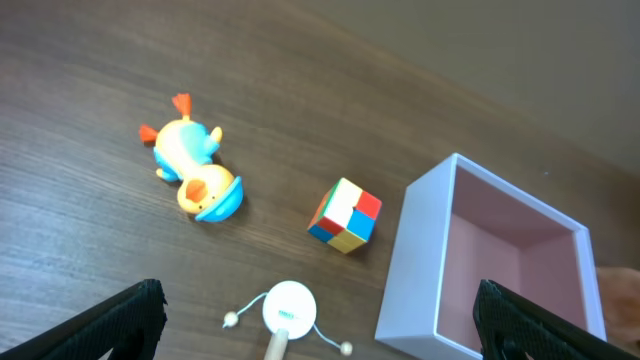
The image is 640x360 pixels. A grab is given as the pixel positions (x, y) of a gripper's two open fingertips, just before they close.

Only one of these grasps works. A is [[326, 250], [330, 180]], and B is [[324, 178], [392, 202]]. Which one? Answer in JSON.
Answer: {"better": "A", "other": "slips"}

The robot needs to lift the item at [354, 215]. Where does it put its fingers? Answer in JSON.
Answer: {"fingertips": [[309, 197], [373, 240]]}

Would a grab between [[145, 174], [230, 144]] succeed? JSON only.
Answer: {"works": true}

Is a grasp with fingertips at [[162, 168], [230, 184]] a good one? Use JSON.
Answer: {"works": false, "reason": "too_narrow"}

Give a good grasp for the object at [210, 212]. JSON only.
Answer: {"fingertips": [[163, 187], [228, 167]]}

